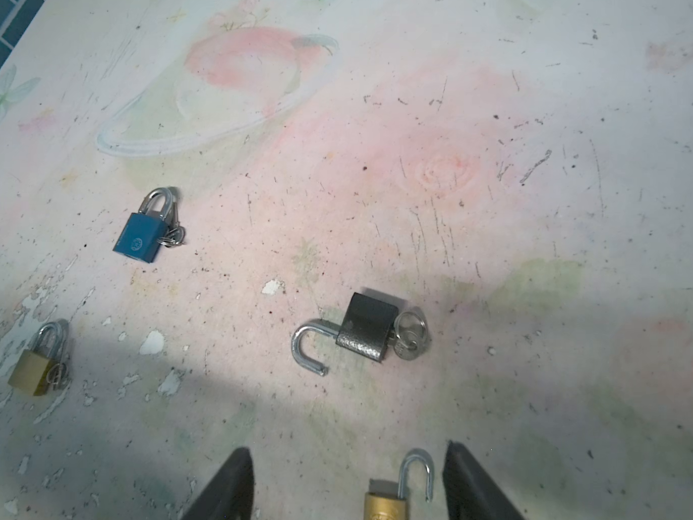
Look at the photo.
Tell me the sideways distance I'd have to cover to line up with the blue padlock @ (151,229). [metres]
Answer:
Roughly 0.15 m left.
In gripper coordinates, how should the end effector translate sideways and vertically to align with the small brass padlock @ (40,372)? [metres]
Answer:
Shift 0.24 m left and 0.10 m down.
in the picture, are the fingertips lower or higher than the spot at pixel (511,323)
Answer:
In the picture, the fingertips appear lower than the spot at pixel (511,323).
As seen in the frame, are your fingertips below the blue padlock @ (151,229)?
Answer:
Yes.
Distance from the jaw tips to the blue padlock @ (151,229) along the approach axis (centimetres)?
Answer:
It's 20 cm.
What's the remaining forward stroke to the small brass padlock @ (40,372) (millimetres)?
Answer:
145 mm forward.
